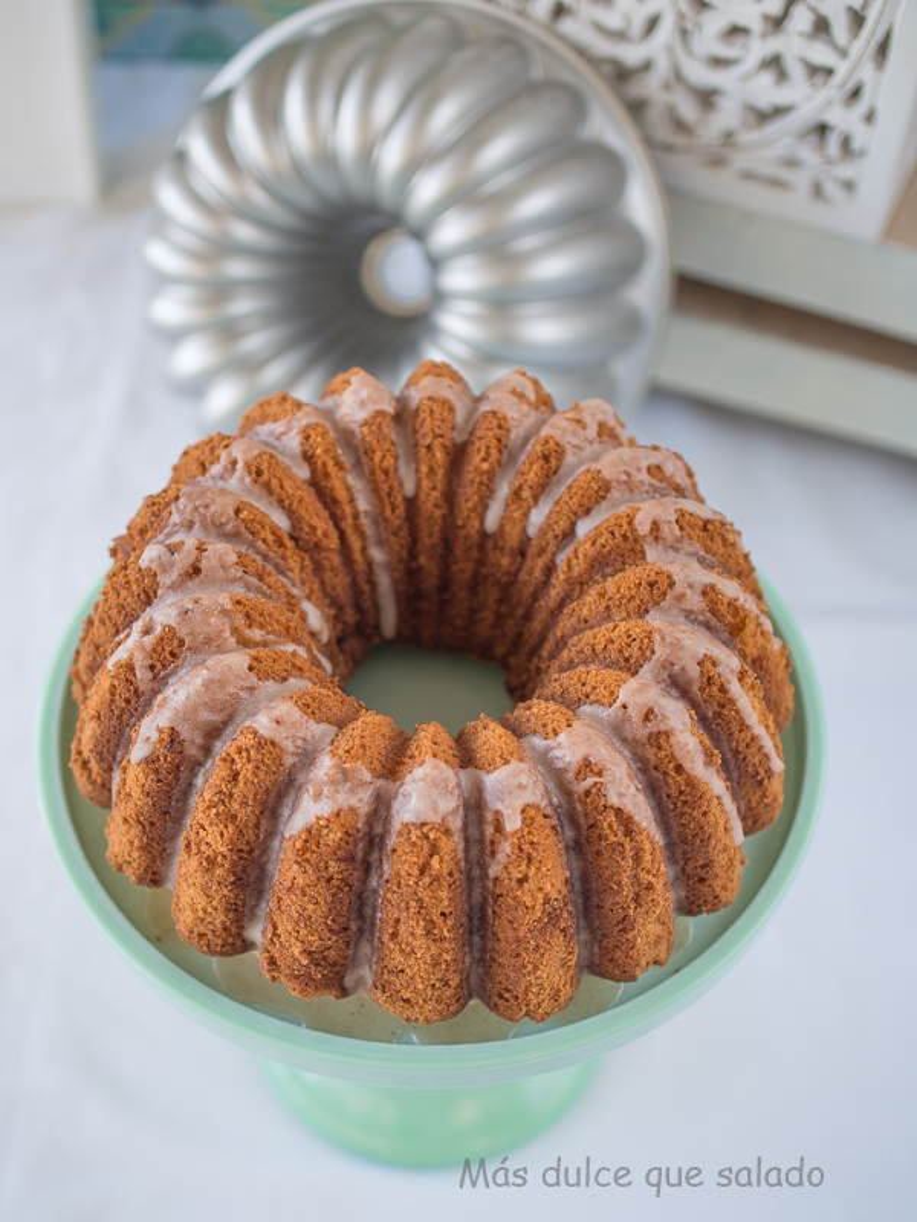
(1) I'm checking: the cake stand rim at pixel (428, 1056) further than 52 in from the camera?
Solution: no
(2) I wonder if the cake center hole at pixel (430, 688) is further away from the camera than the bundt cake.
Solution: yes
(3) What distance separates the cake stand pedestal base from the camera? Answer in inches. Just the number.
Solution: 26.2
